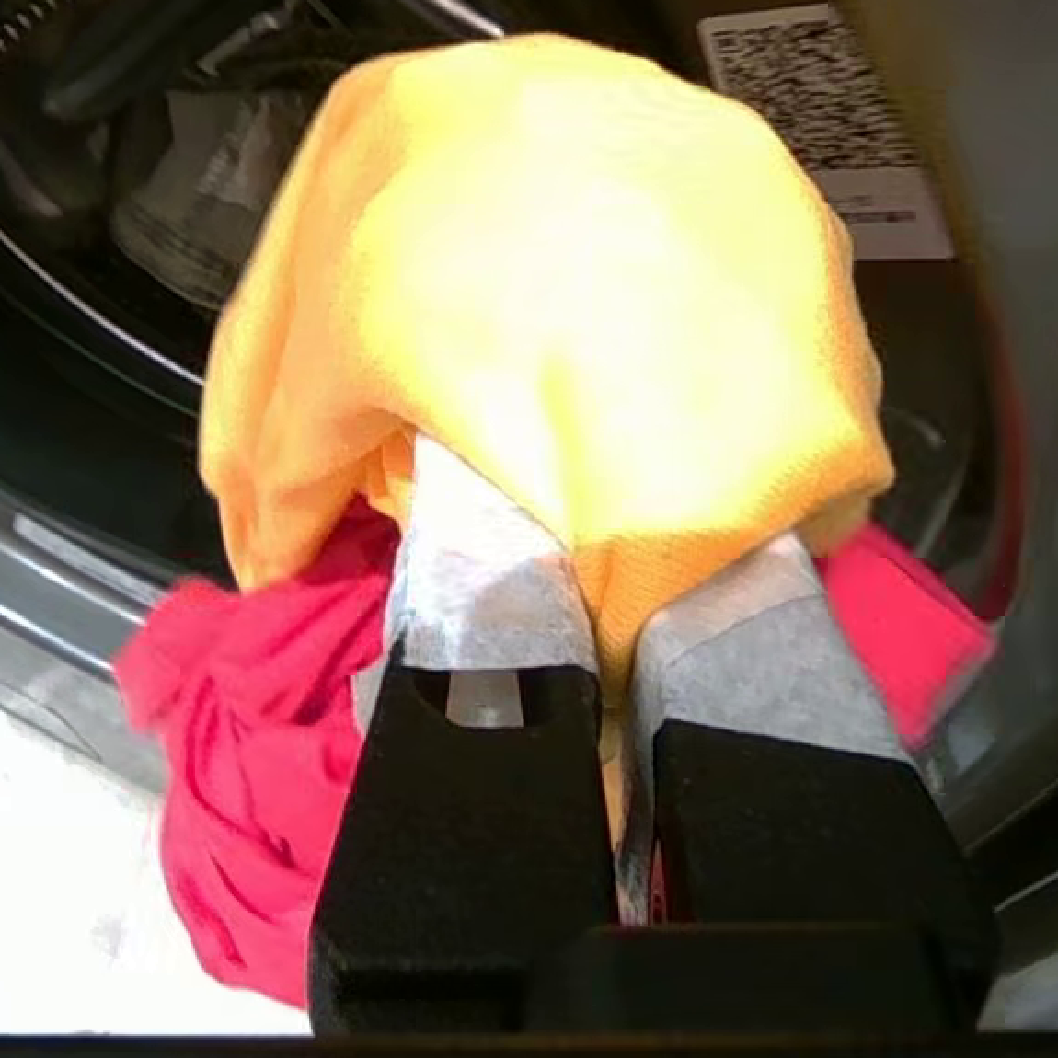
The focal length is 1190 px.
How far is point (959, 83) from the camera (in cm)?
18.4
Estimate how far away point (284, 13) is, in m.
0.766
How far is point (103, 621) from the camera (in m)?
0.573
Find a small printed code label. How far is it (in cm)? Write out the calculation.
Location: (781, 52)
Edge pixels: (756, 12), (899, 258)
Size in pixels = sqrt((899 - 756)^2 + (258 - 12)^2) = 285 px
Real size ≈ 5.3 cm
Depth = focal length * real size / size in pixels = 1190 * 5.3 / 285 = 22.1 cm
